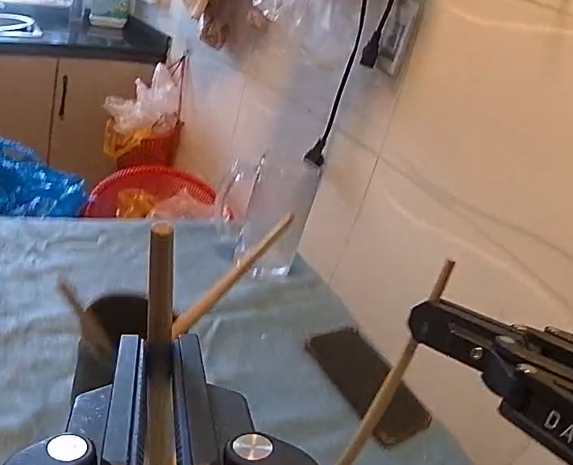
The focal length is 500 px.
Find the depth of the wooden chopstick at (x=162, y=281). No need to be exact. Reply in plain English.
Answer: The distance from the camera to the wooden chopstick at (x=162, y=281) is 11 centimetres.
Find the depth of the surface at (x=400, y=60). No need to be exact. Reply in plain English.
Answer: The distance from the camera to the surface at (x=400, y=60) is 72 centimetres.
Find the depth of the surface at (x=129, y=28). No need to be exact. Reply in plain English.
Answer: The distance from the camera to the surface at (x=129, y=28) is 171 centimetres.
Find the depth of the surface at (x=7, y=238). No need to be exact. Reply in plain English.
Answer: The distance from the camera to the surface at (x=7, y=238) is 54 centimetres.
